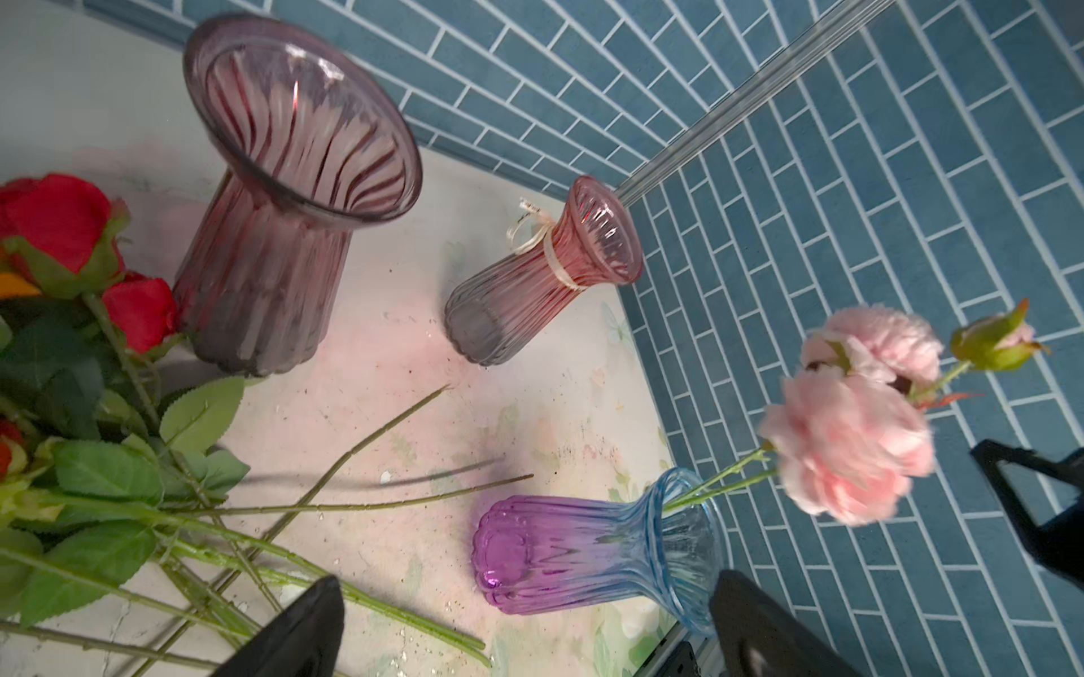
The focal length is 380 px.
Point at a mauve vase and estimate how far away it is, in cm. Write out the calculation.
Location: (498, 308)
Opposite edges: (465, 356), (626, 211)
Size in the image = sqrt((626 - 465)**2 + (356 - 211)**2) = 217 px
Actual size ~ 23.0 cm
Depth = focal length * actual size / size in the image = 380 * 23.0 / 217 = 40.3 cm
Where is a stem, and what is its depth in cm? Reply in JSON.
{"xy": [118, 650], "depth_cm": 21.8}
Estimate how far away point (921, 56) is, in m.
0.516
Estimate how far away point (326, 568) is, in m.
0.307
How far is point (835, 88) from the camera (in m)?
0.580
